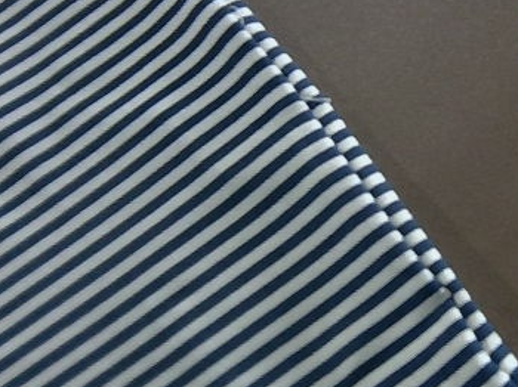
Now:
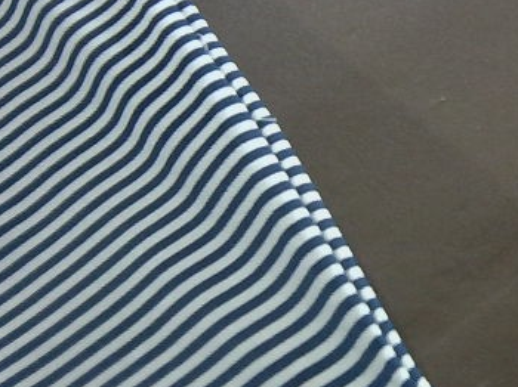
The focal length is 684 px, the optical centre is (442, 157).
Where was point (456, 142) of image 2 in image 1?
out of view
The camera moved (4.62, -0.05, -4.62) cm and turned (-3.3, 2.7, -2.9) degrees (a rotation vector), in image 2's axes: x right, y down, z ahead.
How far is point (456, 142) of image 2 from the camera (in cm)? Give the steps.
Same point in image 1: out of view, so can't triangulate
Depth ≈ 22.4 cm
